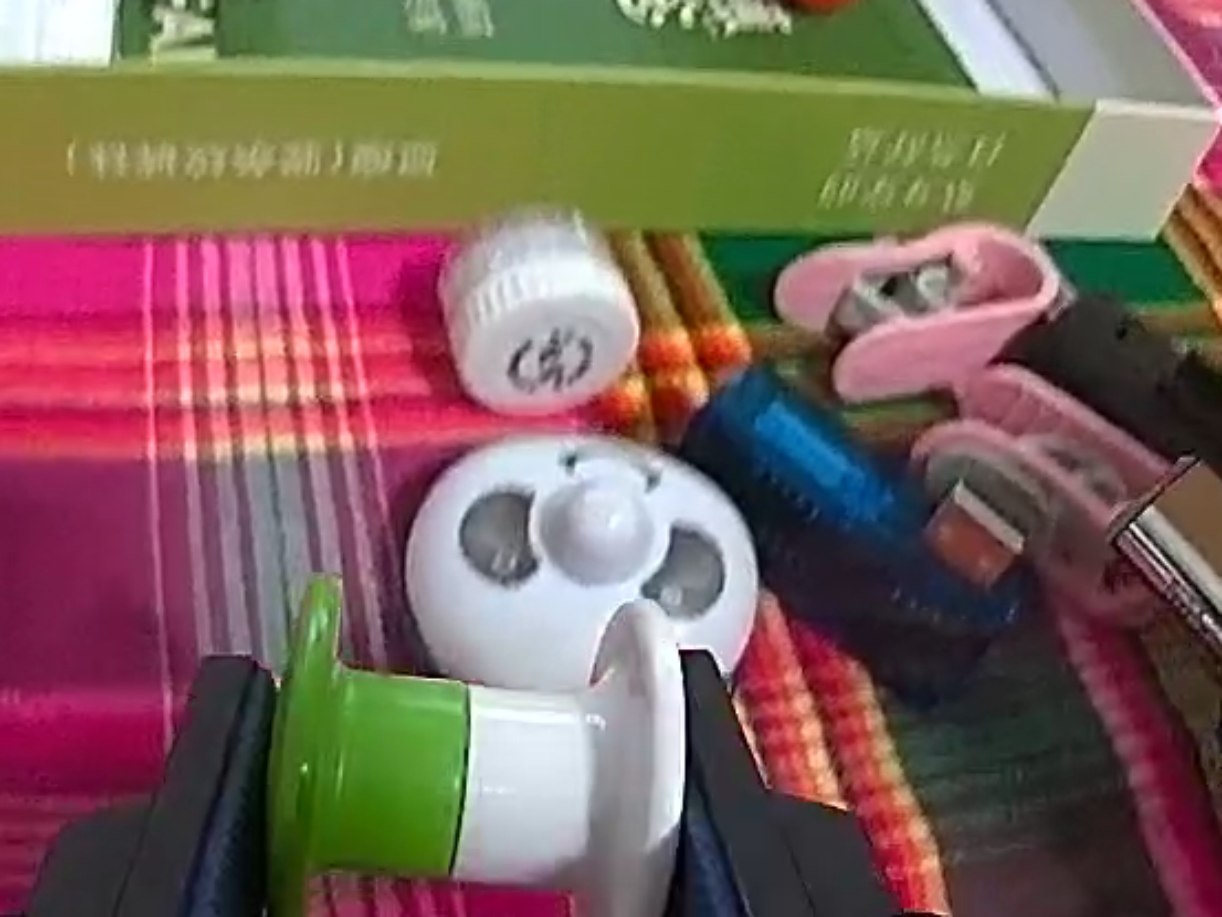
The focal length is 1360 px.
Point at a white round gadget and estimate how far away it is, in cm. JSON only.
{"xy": [540, 540], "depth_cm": 16.7}
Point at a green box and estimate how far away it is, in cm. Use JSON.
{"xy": [823, 122], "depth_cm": 22.3}
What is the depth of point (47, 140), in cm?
20.1
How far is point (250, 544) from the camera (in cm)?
18.4
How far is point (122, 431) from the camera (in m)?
0.193
